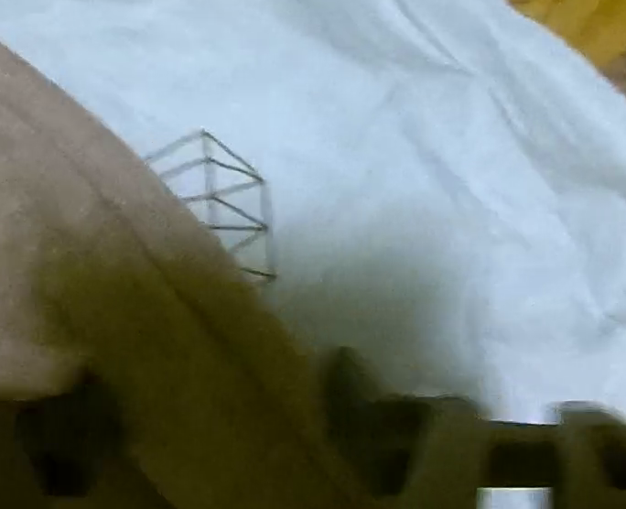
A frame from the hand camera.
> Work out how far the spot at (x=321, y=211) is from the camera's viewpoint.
19 cm
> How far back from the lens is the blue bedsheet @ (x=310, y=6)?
21 cm
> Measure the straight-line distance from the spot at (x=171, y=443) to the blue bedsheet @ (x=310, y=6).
14 cm
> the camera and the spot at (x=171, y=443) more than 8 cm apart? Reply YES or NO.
YES
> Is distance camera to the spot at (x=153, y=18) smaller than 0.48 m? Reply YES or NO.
YES
